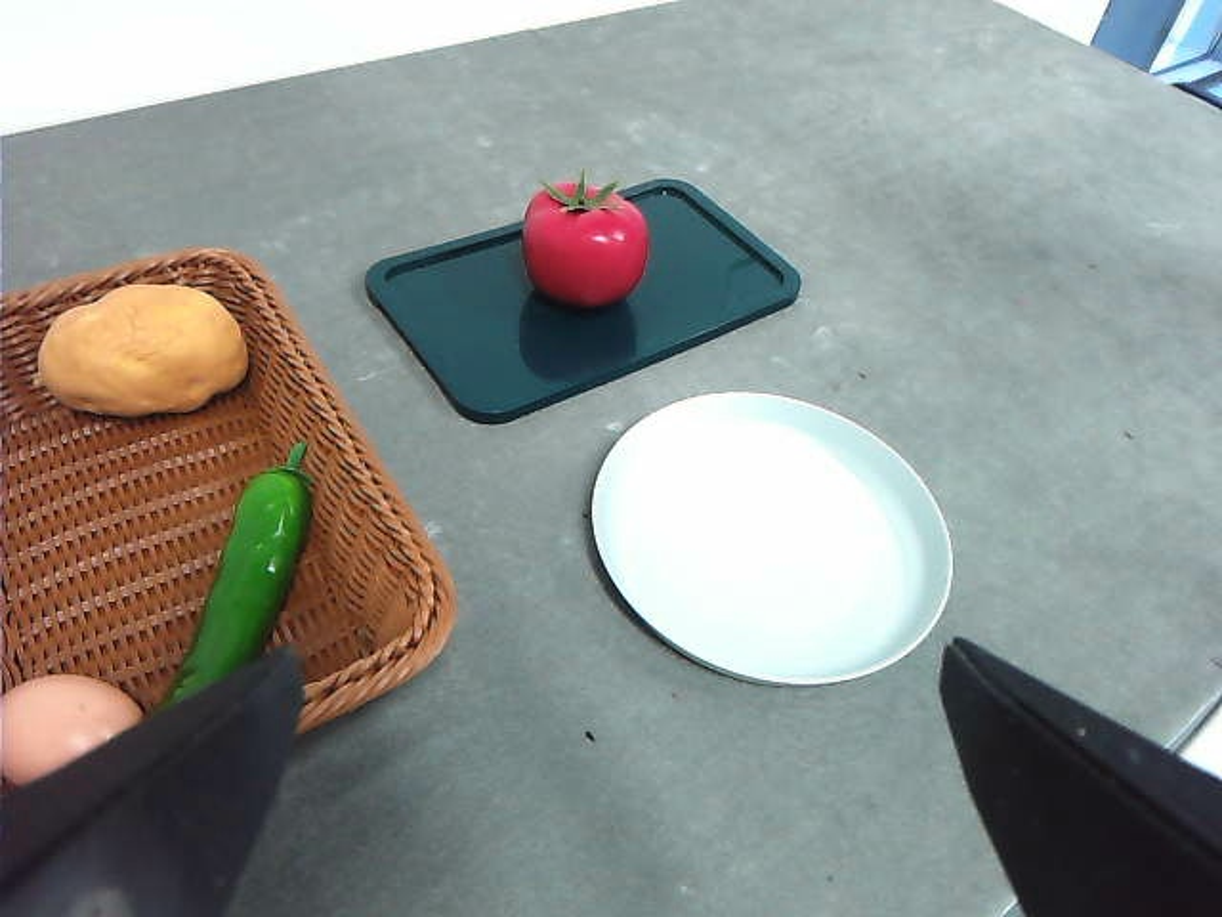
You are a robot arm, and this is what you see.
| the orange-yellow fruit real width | 6 centimetres |
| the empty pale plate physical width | 19 centimetres |
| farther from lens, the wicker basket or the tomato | the tomato |
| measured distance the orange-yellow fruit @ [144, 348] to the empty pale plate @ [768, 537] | 33 centimetres |
